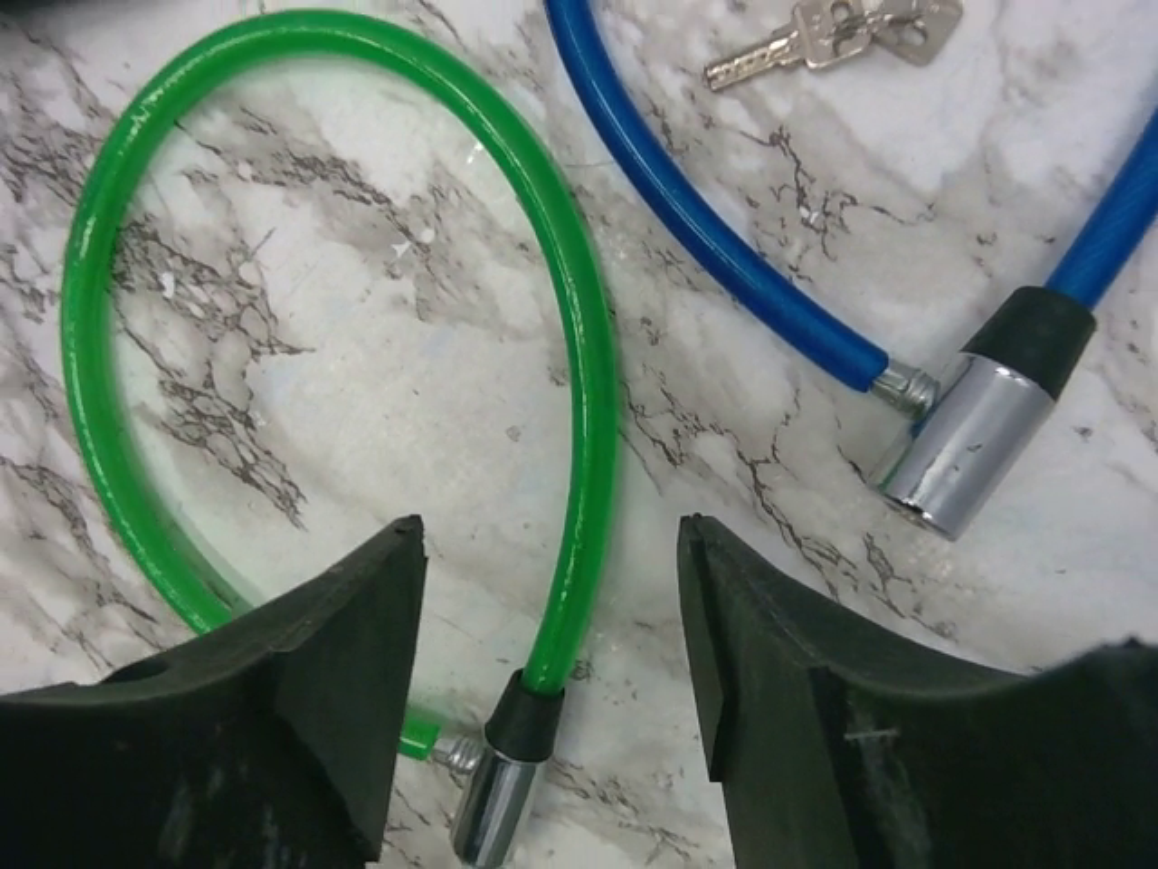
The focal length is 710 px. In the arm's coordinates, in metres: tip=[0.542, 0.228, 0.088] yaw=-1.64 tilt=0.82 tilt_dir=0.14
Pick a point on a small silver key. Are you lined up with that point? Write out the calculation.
Small silver key: at (822, 35)
Going straight down, the gripper lands at: (603, 498)
Error right in the picture ~ 0.059 m
Error up in the picture ~ 0.120 m
Picture right, in the arm's axes = (cos(yaw), sin(yaw)) = (cos(-1.64), sin(-1.64)) = (-0.069, -0.998)
Picture up, in the arm's axes = (-sin(yaw), cos(yaw)) = (0.998, -0.069)
Move = error right * picture right + error up * picture up = 0.059 * (-0.069, -0.998) + 0.120 * (0.998, -0.069) = (0.116, -0.067) m
Target = tip + move = (0.542, 0.228) + (0.116, -0.067) = (0.658, 0.161) m
Distance to move = sqrt(0.116**2 + (-0.067)**2) = 0.134 m
Lined up (within 0.02 m)? 0.134 >= 0.02, so no
